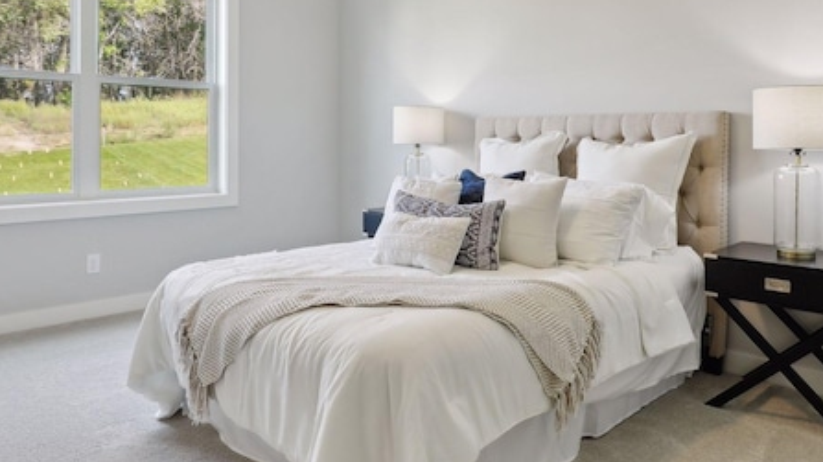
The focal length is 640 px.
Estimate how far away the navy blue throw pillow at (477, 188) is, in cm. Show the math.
Edges: (458, 178), (525, 178)
True size ~ 33.0 cm
Size in the image = 525 - 458 = 67 px
Distance from the camera = focal length * true size / size in the image = 640 * 33.0 / 67 = 315.2 cm
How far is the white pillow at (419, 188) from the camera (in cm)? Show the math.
Edges: (386, 200), (460, 187)
True size ~ 36.5 cm
Size in the image = sqrt((460 - 386)**2 + (200 - 187)**2) = 75 px
Distance from the camera = focal length * true size / size in the image = 640 * 36.5 / 75 = 311.5 cm
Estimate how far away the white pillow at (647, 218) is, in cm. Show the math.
Edges: (642, 186), (642, 258)
True size ~ 33.9 cm
Size in the image = 258 - 186 = 72 px
Distance from the camera = focal length * true size / size in the image = 640 * 33.9 / 72 = 301.3 cm
